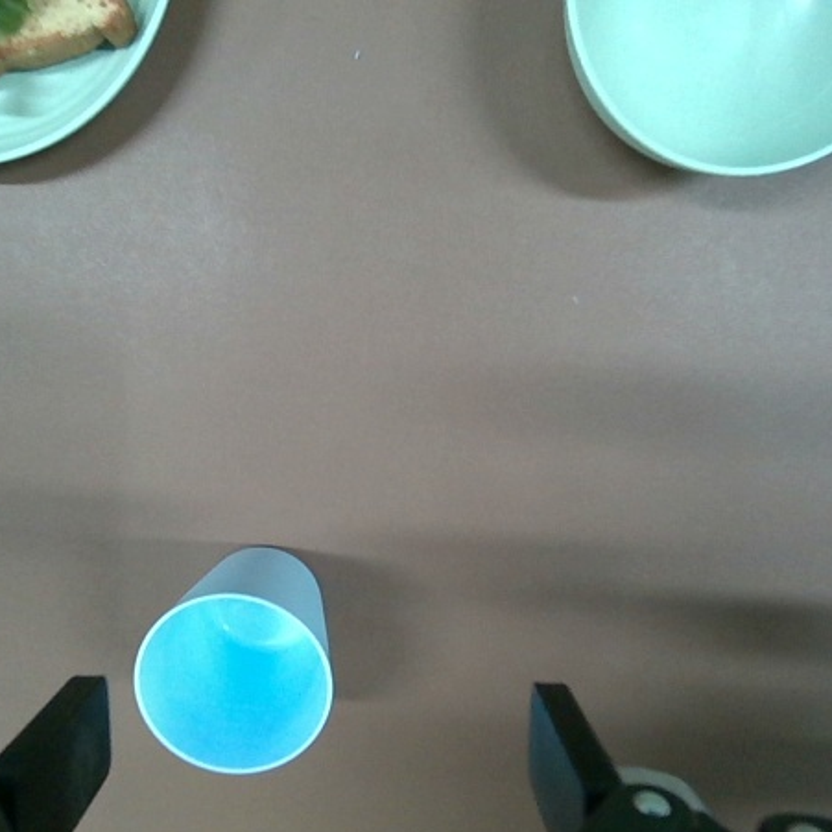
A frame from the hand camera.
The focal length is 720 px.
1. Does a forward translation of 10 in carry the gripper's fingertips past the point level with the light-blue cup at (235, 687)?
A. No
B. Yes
B.
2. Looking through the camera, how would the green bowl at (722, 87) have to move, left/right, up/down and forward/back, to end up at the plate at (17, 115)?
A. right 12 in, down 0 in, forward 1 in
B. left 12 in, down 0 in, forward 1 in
B.
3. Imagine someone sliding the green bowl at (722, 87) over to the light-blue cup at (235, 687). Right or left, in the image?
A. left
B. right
A.
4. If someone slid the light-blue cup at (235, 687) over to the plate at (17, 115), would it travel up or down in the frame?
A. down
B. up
B.
